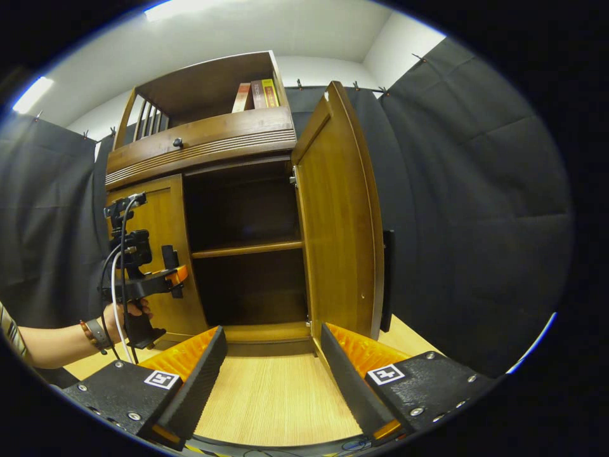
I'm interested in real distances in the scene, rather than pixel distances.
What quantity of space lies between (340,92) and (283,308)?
0.697 metres

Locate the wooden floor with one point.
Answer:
(269, 400)

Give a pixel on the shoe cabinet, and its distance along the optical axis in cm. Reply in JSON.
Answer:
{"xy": [213, 158], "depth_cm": 41.9}

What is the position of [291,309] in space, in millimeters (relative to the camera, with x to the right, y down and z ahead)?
(-36, 315, 650)

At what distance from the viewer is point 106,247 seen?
77.5 centimetres

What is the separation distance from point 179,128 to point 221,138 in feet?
0.484

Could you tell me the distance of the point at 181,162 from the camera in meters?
0.410

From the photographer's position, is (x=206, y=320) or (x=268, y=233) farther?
(x=268, y=233)

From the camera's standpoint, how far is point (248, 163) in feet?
1.452

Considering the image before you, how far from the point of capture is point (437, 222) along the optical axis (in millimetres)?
917

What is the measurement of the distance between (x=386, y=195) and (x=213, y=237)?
0.878 m

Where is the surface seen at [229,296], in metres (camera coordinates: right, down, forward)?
(-0.314, 0.338, 0.793)

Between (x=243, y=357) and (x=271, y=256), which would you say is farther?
(x=271, y=256)

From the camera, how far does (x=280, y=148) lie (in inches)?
17.00

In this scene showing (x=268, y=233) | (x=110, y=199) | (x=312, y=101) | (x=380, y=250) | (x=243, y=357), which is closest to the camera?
(x=380, y=250)

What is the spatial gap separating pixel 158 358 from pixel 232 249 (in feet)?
1.225

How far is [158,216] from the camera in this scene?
41.4cm

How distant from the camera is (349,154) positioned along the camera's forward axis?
174 mm

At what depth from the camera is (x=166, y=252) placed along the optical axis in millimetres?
386
